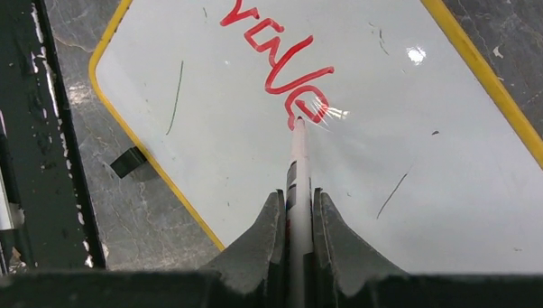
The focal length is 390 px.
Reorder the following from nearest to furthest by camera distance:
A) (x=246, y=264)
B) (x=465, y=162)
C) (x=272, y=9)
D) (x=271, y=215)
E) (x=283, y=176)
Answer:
(x=246, y=264) < (x=271, y=215) < (x=465, y=162) < (x=272, y=9) < (x=283, y=176)

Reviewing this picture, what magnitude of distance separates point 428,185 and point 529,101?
21.1 cm

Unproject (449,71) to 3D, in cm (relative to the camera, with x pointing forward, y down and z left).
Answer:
(15.8, -3.5, -7.5)

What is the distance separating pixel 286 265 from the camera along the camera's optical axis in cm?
10.8

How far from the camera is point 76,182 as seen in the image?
1.005 ft

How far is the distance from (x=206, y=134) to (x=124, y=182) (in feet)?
0.326

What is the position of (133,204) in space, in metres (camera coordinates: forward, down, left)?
(0.306, 0.038, 0.104)

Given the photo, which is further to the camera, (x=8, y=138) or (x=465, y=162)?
(x=8, y=138)

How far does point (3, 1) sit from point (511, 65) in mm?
407

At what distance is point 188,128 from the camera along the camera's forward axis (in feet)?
0.826

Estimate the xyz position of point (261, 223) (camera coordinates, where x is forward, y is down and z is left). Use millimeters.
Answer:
(109, 19, 3)

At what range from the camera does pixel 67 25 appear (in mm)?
308

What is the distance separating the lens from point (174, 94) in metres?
0.246

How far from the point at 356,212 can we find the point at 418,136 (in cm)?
5.8

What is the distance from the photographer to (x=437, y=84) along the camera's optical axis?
16.3 cm

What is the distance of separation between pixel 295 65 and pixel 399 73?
2.06 inches

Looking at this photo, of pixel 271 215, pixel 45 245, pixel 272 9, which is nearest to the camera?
pixel 271 215

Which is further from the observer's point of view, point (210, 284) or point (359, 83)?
point (359, 83)

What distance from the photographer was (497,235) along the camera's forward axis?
0.572ft

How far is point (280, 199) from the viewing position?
13.4cm

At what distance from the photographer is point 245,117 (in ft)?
0.738

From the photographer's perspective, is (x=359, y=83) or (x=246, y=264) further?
(x=359, y=83)

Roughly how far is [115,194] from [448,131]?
244 mm
